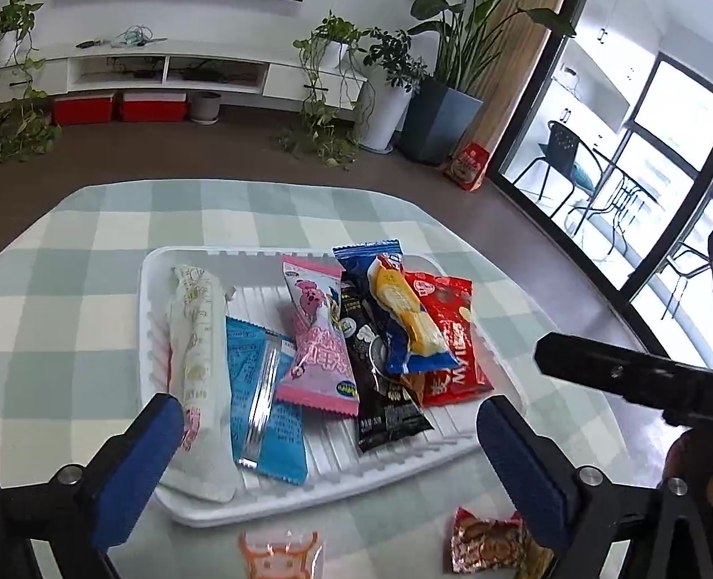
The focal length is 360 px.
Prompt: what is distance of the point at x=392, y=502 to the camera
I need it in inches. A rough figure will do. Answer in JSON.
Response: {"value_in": 8}

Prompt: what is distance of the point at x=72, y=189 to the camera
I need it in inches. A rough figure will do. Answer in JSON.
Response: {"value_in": 38}

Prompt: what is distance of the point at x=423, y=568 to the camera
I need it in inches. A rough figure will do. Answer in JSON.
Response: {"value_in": 7}

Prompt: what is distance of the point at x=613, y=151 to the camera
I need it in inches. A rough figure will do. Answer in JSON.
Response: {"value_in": 100}

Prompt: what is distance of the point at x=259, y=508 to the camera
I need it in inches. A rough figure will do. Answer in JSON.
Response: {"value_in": 6}

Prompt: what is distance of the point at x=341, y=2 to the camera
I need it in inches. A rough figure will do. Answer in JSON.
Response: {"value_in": 61}

